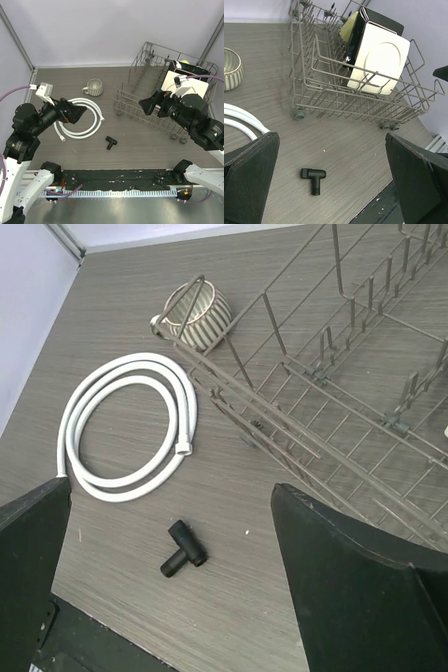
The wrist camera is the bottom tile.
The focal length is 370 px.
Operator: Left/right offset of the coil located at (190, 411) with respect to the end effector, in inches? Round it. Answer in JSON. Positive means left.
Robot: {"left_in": -1}
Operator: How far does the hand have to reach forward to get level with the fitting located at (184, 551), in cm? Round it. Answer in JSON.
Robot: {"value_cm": 12}
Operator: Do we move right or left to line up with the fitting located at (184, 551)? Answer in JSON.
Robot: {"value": "right"}
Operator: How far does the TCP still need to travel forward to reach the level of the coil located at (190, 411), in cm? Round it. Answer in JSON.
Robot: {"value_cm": 32}
